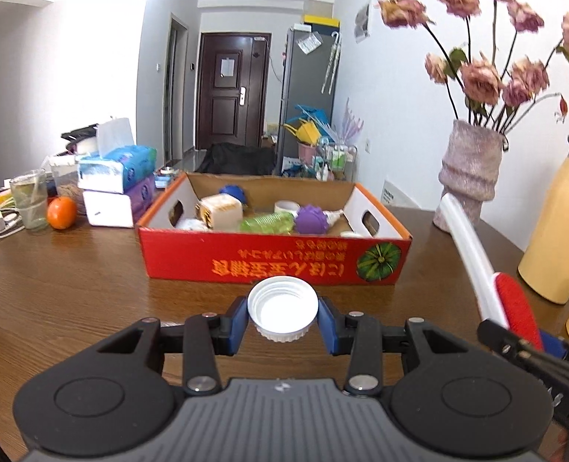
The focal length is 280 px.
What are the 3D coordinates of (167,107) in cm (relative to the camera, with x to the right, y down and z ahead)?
(-154.4, -162.9, 315.9)

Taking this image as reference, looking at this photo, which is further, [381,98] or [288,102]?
[288,102]

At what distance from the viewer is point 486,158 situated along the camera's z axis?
16.61 inches

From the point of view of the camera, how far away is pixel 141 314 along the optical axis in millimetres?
259

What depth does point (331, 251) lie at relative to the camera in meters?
0.312

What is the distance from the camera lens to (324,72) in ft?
8.535

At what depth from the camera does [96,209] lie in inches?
15.65

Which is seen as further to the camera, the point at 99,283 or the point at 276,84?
the point at 276,84

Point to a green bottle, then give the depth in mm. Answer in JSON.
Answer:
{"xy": [267, 223], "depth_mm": 416}

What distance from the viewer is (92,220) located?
0.405 metres

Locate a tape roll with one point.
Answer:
(286, 207)

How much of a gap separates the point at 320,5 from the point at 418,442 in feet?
13.124

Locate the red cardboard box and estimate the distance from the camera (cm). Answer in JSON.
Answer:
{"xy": [248, 264], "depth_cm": 31.2}

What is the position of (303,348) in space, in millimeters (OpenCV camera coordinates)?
(18, 112, 246)

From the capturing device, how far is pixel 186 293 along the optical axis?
11.79 inches

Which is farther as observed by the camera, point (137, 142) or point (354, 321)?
point (137, 142)

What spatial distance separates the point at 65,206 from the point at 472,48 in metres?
1.274

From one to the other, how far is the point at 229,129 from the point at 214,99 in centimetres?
58.4

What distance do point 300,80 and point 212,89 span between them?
6.975 feet

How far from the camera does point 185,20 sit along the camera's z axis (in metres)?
2.912

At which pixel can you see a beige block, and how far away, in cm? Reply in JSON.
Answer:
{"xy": [219, 210], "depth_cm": 33.3}

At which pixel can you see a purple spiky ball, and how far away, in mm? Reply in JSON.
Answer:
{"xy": [312, 218], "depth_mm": 415}

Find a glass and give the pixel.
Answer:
(28, 201)
